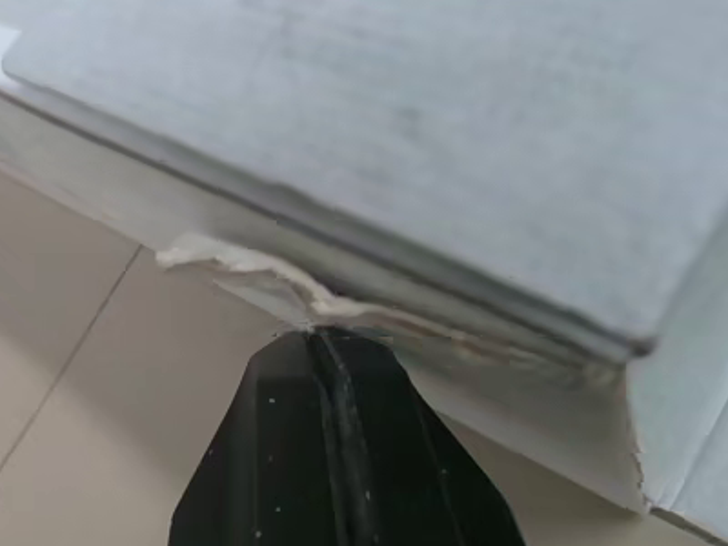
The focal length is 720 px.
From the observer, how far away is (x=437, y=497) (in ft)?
0.213

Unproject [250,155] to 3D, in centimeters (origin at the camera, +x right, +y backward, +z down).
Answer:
(-1.2, -7.3, -1.2)

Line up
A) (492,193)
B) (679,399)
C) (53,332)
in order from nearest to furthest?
(492,193)
(679,399)
(53,332)

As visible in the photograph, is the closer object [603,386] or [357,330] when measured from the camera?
[603,386]

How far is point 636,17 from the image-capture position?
0.069m

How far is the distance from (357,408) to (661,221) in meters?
0.032

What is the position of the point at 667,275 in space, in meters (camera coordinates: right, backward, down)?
(0.023, -0.058, 0.000)

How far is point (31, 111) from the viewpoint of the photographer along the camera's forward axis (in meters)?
0.103

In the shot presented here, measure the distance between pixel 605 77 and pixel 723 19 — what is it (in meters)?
0.011

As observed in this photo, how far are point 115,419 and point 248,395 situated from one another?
0.365ft

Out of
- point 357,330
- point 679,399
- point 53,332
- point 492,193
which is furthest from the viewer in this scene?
point 53,332

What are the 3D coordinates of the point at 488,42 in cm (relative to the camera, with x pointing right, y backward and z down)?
(1.2, -7.1, -2.2)

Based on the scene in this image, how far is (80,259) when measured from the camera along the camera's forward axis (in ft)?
0.662

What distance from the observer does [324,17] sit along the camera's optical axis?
7.9 centimetres

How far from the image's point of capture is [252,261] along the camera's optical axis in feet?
0.324

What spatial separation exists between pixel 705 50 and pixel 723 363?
0.085 meters

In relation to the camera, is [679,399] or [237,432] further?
[679,399]

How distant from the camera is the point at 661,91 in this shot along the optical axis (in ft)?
0.213

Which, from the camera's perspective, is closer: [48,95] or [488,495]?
[488,495]

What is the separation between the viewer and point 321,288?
0.092 metres

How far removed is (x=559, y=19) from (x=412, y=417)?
0.040 meters

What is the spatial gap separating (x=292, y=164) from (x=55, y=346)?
14.5 centimetres

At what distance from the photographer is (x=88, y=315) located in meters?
0.192
